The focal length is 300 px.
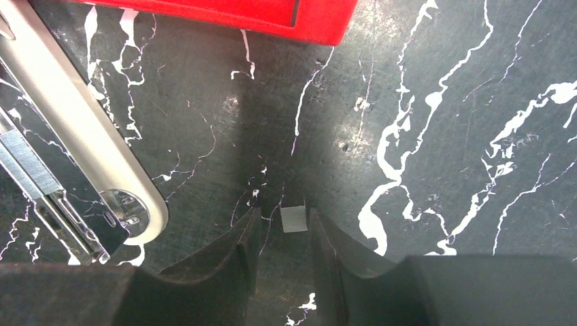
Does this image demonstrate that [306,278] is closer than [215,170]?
No

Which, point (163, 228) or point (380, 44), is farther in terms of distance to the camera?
point (163, 228)

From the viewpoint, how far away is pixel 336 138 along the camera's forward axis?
0.450ft

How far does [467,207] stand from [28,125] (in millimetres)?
218

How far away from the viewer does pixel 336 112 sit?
0.13 meters

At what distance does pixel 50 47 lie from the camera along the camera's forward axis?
0.384 ft

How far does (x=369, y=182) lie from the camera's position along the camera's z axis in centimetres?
14.7

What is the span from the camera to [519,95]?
12.8 cm

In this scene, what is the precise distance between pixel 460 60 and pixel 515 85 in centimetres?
2.9

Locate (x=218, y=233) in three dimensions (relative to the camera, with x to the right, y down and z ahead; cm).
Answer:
(-3.9, 3.7, 16.0)

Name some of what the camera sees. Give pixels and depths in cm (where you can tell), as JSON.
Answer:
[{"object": "bin", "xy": [224, 10]}, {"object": "small grey staple block", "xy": [293, 220], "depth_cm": 15.6}]

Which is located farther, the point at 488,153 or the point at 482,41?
the point at 488,153

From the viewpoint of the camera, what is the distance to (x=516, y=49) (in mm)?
121

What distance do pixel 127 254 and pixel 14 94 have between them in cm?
9.5

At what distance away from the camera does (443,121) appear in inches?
5.25

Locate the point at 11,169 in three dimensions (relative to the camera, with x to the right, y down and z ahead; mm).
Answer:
(-103, 1, 108)

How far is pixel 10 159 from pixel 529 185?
0.743 feet

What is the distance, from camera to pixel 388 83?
0.13 metres
